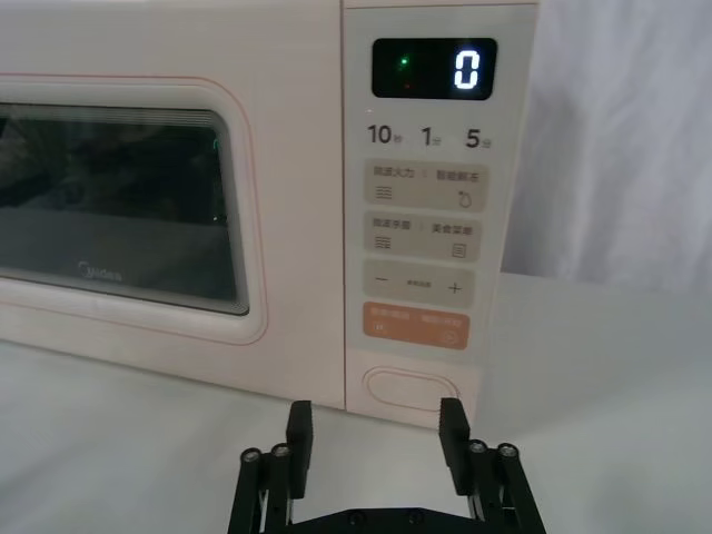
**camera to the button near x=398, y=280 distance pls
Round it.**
Maybe 9 inches.

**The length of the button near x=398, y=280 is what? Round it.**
That's around 2 inches.

